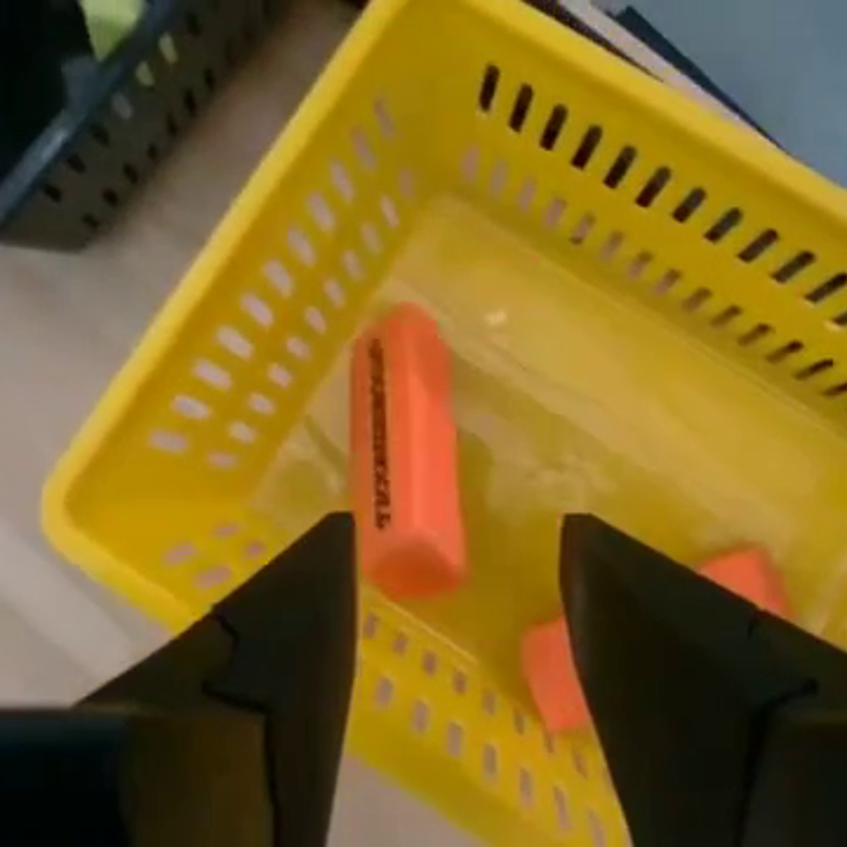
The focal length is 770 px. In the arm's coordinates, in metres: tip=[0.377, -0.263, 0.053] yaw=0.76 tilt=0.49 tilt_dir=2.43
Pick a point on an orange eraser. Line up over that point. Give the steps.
Orange eraser: pixel (403, 431)
Where the gripper would land: (463, 542)
Error right in the picture ≈ -0.012 m
Error up in the picture ≈ 0.021 m
Picture right, in the arm's axes = (cos(yaw), sin(yaw)) = (cos(0.76), sin(0.76)) = (0.725, 0.689)
Picture up, in the arm's axes = (-sin(yaw), cos(yaw)) = (-0.689, 0.725)
Move = error right × picture right + error up × picture up = -0.012 × (0.725, 0.689) + 0.021 × (-0.689, 0.725) = (-0.023, 0.007) m
Goal = tip + move = (0.377, -0.263) + (-0.023, 0.007) = (0.354, -0.256) m
Distance to move = √((-0.023)² + 0.007²) = 0.024 m
Lined up already (within 0.02 m)? 0.024 ≥ 0.02, so no
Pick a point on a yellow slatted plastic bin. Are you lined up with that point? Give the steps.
Yellow slatted plastic bin: pixel (754, 375)
Where the gripper would land: (463, 542)
Error right in the picture ≈ 0.066 m
Error up in the picture ≈ 0.036 m
Picture right, in the arm's axes = (cos(yaw), sin(yaw)) = (cos(0.76), sin(0.76)) = (0.725, 0.689)
Picture up, in the arm's axes = (-sin(yaw), cos(yaw)) = (-0.689, 0.725)
Move = error right × picture right + error up × picture up = 0.066 × (0.725, 0.689) + 0.036 × (-0.689, 0.725) = (0.023, 0.072) m
Goal = tip + move = (0.377, -0.263) + (0.023, 0.072) = (0.400, -0.191) m
Distance to move = √(0.023² + 0.072²) = 0.076 m
Lined up (within 0.02 m)? 0.076 ≥ 0.02, so no
